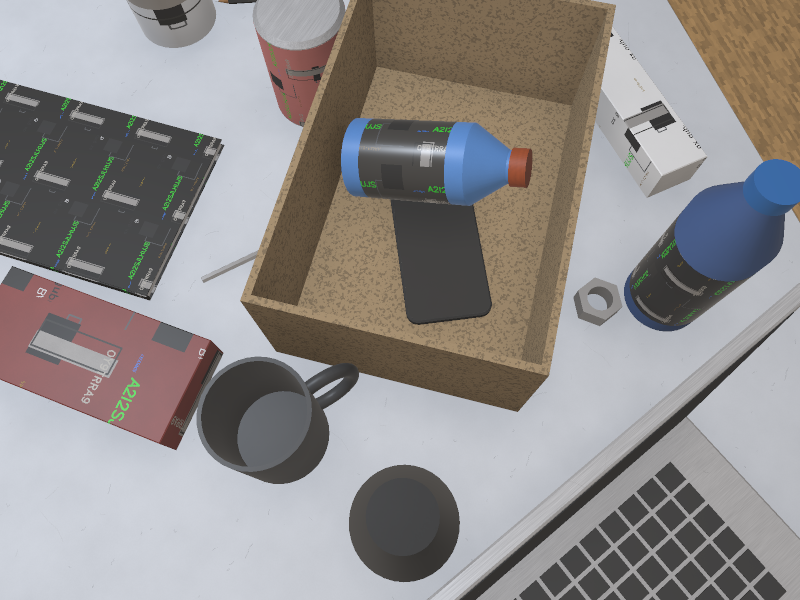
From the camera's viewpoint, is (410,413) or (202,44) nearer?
(410,413)

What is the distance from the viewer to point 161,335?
0.49 meters

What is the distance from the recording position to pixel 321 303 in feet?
1.75

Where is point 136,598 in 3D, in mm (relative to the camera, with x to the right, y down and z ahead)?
(-189, 215, 461)

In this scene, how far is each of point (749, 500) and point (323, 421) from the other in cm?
31.6

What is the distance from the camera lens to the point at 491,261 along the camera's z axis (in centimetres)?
54.6

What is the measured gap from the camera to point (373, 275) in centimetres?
54.3

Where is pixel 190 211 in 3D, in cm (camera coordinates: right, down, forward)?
(-18.6, -7.8, 56.8)

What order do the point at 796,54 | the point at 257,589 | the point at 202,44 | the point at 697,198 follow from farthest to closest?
the point at 796,54 → the point at 202,44 → the point at 257,589 → the point at 697,198

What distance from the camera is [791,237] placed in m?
0.55

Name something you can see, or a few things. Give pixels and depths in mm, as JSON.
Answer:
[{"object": "box", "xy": [644, 124], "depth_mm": 550}]

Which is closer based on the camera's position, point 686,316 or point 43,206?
point 686,316

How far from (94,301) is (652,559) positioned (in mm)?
458

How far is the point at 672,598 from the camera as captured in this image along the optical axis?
445 mm

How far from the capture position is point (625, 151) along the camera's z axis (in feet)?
1.87

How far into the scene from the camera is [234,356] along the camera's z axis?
1.714 feet

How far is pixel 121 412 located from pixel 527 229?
1.170 feet

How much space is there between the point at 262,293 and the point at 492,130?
282 millimetres
